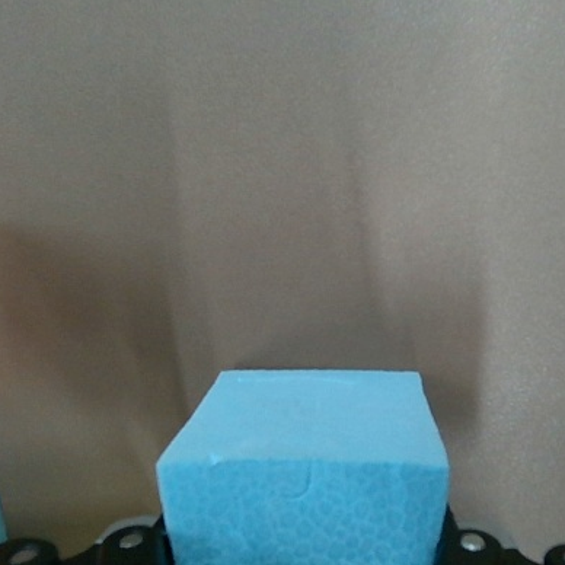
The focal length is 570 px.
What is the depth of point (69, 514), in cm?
18.5
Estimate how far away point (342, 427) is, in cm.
12.6
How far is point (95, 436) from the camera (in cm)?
17.9
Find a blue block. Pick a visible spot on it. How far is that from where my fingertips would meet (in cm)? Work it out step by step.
Where the fingertips would meet: pixel (315, 510), depth ≈ 16.4 cm
Blue block: pixel (306, 479), depth ≈ 11.1 cm
Forward = object depth - fingertip depth = 11.1 - 16.4 = -5.3 cm
Right of the fingertips ≈ 0.2 cm
Down from the fingertips ≈ -2.6 cm
Distance = sqrt(forward^2 + right^2 + down^2) = sqrt((-5.3)^2 + 0.2^2 + (-2.6)^2) = 5.9 cm
